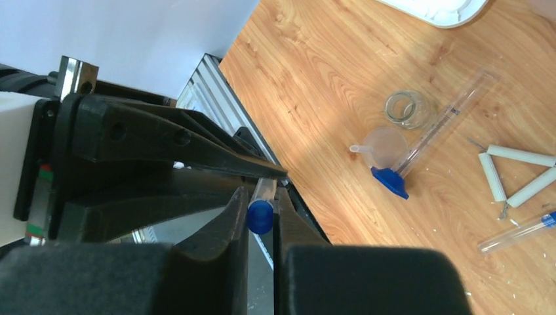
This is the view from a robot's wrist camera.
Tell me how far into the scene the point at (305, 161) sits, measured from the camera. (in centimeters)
about 47.2 cm
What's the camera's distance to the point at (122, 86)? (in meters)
about 0.141 m
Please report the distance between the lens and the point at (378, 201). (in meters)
about 0.395 m
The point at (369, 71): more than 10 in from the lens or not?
yes
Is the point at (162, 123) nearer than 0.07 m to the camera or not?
no
